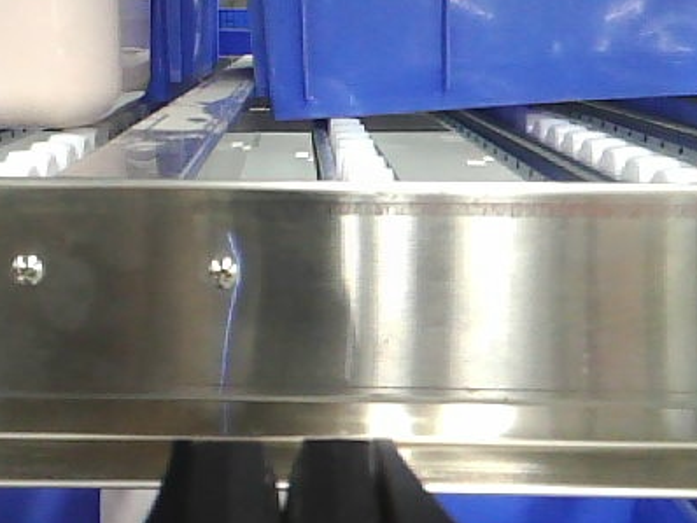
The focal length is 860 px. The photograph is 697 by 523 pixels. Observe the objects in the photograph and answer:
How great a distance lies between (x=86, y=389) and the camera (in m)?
0.261

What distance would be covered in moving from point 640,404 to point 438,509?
19.3 cm

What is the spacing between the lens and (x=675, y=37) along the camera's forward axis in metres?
0.621

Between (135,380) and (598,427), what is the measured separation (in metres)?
0.142

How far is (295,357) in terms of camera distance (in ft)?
0.851

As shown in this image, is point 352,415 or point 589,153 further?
point 589,153

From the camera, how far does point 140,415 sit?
265 mm

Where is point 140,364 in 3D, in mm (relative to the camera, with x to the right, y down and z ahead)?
(-63, 31, 259)

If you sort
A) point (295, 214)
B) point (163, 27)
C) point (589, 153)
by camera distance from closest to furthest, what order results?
point (295, 214), point (589, 153), point (163, 27)

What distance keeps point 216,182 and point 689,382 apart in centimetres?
15.3

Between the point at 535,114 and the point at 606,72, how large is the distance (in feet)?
0.180

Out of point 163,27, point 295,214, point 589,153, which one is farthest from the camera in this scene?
point 163,27

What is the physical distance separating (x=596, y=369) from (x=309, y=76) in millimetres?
390

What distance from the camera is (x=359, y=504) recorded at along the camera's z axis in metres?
0.099

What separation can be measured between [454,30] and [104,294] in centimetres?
41.9

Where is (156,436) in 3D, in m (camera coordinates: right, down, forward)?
(-0.060, 0.055, 0.267)

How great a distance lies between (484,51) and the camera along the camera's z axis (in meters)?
0.613

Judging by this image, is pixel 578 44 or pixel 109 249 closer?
pixel 109 249

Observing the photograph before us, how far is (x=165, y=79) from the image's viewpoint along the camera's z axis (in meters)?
0.666

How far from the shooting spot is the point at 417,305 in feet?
0.840

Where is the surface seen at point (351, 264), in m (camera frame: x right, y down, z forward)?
(0.001, 0.001, 0.251)

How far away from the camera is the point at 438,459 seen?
0.894 ft

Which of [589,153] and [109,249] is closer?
[109,249]
